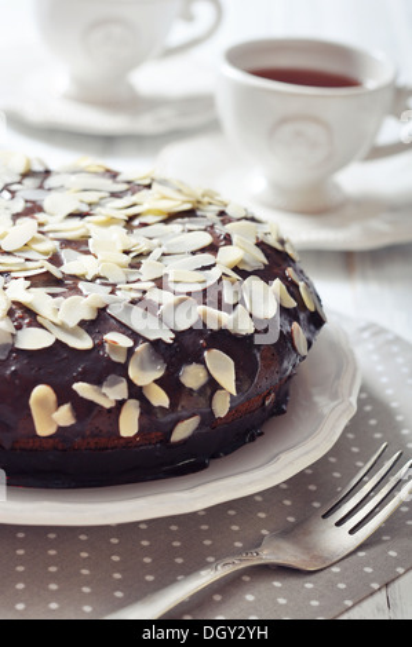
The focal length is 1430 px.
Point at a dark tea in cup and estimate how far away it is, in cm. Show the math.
Position in the image: (307, 77)
Opposite edges: (250, 70), (361, 84)
Apparent span = sqrt((361 - 250)^2 + (84 - 70)^2) = 112 px
Actual span: about 6.4 cm
Depth = focal length * actual span / apparent span = 1430 * 6.4 / 112 = 81.7 cm
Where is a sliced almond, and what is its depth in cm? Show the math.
Position in the image: (44, 410)
Opposite edges: (42, 384), (46, 437)
Apparent span = sqrt((46 - 42)^2 + (437 - 384)^2) = 53 px
Actual span: about 1.8 cm
Depth = focal length * actual span / apparent span = 1430 * 1.8 / 53 = 48.6 cm
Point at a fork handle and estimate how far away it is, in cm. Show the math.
Position in the image: (186, 588)
Opposite edges: (106, 618), (259, 552)
Apparent span = sqrt((259 - 106)^2 + (618 - 552)^2) = 167 px
Actual span: about 5.7 cm
Depth = focal length * actual span / apparent span = 1430 * 5.7 / 167 = 48.8 cm
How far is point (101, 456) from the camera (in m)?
0.508
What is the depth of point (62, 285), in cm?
53.3
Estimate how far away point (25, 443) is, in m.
0.503
